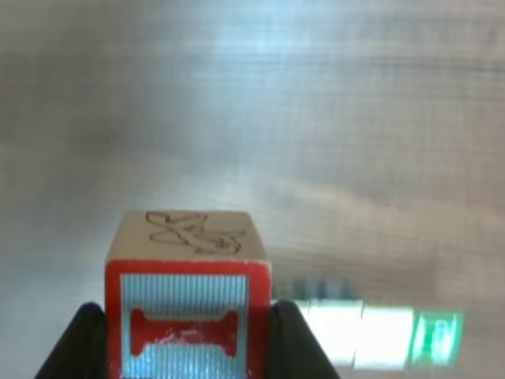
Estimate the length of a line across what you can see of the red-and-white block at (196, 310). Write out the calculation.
Actual size ~ 3.0 cm
Opposite edges: (106, 310), (269, 310)
Size in pixels = 269 - 106 = 163 px
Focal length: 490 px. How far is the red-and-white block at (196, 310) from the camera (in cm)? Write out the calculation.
Depth = focal length * actual size / size in pixels = 490 * 3.0 / 163 = 9.0 cm
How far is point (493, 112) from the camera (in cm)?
28.3
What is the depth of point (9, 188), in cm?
28.1
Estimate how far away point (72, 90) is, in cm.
26.9
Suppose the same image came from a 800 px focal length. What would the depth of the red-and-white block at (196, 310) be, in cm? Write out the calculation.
Depth = focal length * actual size / size in pixels = 800 * 3.0 / 163 = 14.7 cm
